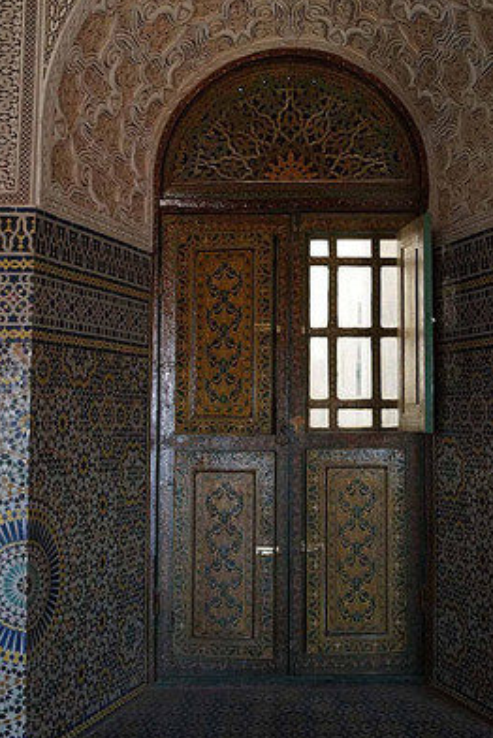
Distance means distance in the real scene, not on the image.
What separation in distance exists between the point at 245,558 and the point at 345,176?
6.11 feet

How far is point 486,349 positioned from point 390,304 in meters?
0.73

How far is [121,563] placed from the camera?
3902mm

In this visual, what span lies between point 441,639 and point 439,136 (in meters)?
2.28

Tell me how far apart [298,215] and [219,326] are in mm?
651

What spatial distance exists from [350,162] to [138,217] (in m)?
1.04

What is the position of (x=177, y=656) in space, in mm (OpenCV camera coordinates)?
(-310, 1308, 4145)

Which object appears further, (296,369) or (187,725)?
(296,369)

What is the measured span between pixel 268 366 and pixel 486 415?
3.56 ft

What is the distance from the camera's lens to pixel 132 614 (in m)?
3.98

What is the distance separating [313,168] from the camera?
4.23m

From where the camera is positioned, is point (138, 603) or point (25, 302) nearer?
point (25, 302)

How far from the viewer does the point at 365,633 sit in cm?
412

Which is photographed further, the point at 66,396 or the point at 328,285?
the point at 328,285

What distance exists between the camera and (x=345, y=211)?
4.23 m

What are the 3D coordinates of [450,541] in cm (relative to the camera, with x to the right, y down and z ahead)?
(90, 76, 393)

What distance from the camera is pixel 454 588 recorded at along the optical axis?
3.89 metres

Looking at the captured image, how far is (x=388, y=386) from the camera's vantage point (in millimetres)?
4244

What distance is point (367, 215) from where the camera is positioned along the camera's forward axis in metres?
4.22

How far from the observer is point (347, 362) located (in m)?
4.26

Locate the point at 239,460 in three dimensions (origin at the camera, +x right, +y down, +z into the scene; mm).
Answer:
(-29, 428, 4225)
